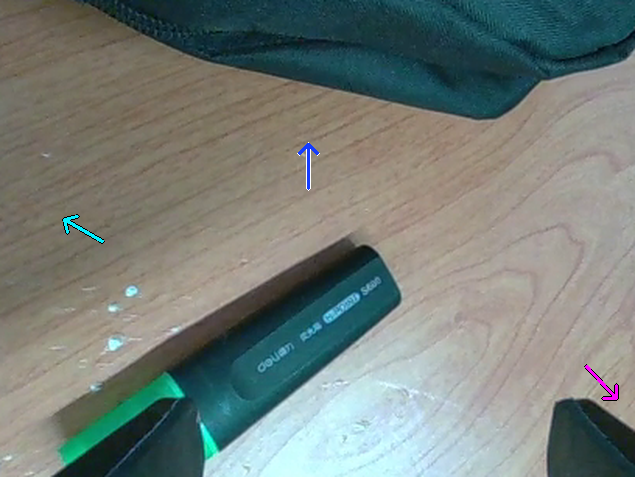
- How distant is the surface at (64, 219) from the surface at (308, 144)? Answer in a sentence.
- The direct distance between the surface at (308, 144) and the surface at (64, 219) works out to 7.7 cm.
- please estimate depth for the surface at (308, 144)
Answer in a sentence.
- Looking through the camera, the surface at (308, 144) is about 20.3 cm away.
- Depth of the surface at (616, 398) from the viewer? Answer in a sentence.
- The image puts the surface at (616, 398) at a depth of 24.4 cm.
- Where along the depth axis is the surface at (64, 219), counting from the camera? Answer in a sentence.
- The surface at (64, 219) lies at roughly 17.5 cm from the camera.
